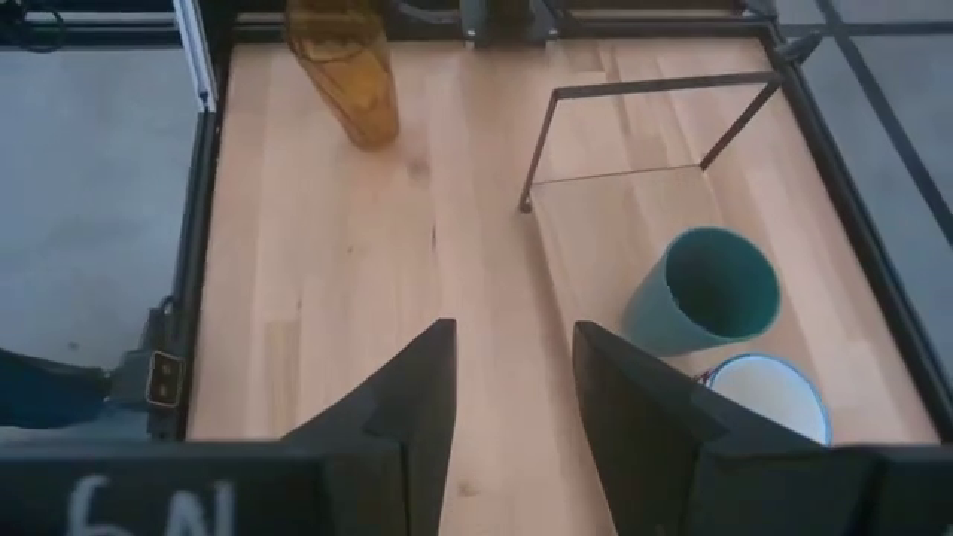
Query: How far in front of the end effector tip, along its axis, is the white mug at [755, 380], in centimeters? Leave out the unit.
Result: 18.3
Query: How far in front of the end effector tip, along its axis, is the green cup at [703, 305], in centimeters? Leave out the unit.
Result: 27.0
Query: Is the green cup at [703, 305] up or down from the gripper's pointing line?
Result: down
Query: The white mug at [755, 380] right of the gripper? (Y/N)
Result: Y
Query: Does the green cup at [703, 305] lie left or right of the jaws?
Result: right
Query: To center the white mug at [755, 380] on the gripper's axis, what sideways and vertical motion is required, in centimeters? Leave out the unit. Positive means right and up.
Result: 17.9, -12.9
